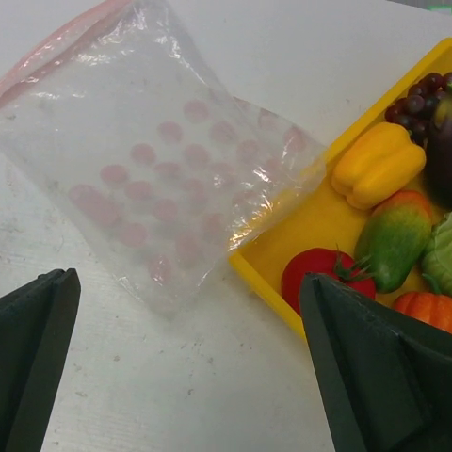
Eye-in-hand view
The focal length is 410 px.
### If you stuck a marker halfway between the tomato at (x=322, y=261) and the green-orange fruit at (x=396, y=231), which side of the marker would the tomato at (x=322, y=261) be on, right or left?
Left

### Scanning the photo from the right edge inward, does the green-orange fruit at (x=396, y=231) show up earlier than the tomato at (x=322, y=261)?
Yes

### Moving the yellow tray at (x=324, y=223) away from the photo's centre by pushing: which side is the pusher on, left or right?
Left

